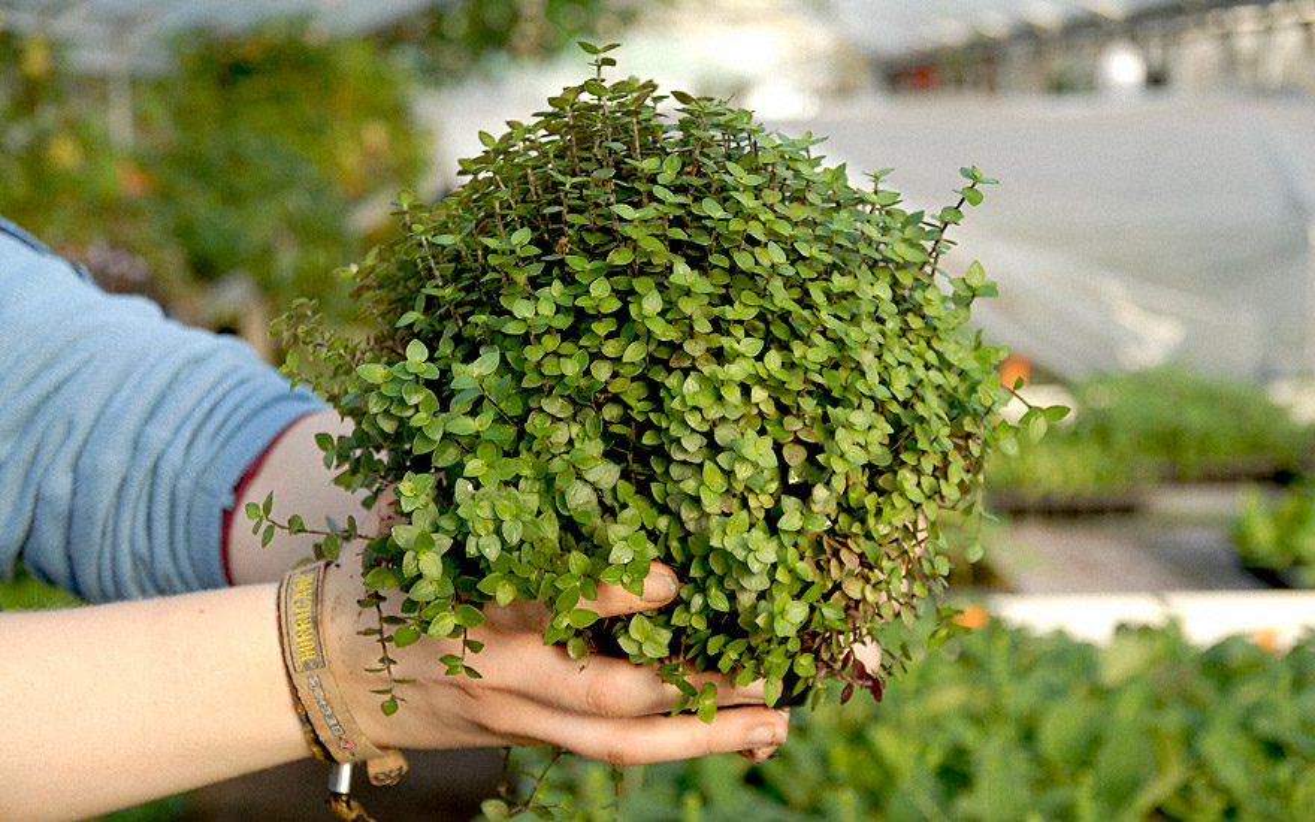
How wide should I open the fingers to get around the potted plant @ <665, 392>?
A: 25.2 centimetres B: 43.4 centimetres
Answer:
A
Figure out the length of the bracelet @ <323, 686>.
A: 15.3 centimetres B: 29.8 centimetres C: 7.9 centimetres
Answer:
C
What's the 3D distance the bracelet @ <323, 686> to the potted plant @ <665, 392>?
A: 25.9 centimetres B: 16.6 centimetres
Answer:
B
At what distance from the camera does the bracelet @ <323, 686> appear?
A: 35.3 centimetres B: 22.5 centimetres C: 87.4 centimetres D: 55.6 centimetres
Answer:
D
